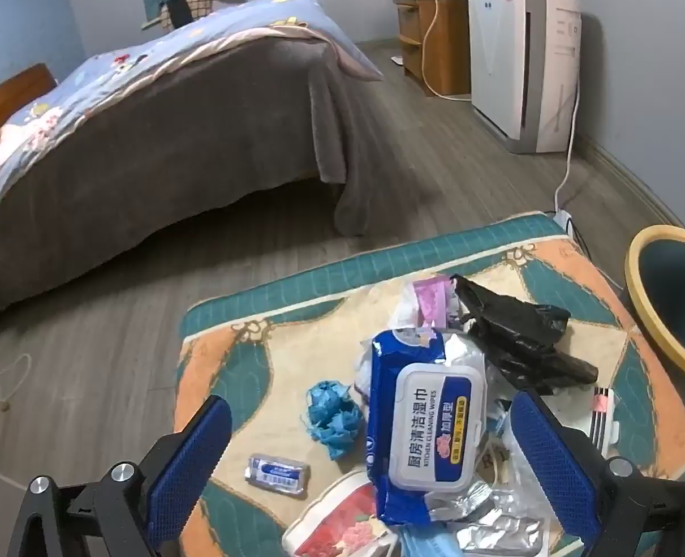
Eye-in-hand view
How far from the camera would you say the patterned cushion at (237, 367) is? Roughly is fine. The patterned cushion at (237, 367) sits about 362mm away.
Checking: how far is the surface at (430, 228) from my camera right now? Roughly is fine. The depth is 807mm.
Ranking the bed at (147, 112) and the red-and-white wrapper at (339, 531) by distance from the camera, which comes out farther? The bed, it's more distant.
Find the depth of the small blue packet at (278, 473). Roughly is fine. Depth: 270mm.
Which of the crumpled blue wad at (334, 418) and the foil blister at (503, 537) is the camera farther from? The crumpled blue wad, it's more distant.
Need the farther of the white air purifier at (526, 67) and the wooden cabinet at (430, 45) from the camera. My answer is the wooden cabinet.
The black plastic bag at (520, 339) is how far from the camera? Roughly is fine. Somewhere near 246mm.
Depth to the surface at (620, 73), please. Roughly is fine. The camera is 630mm from the surface at (620, 73).
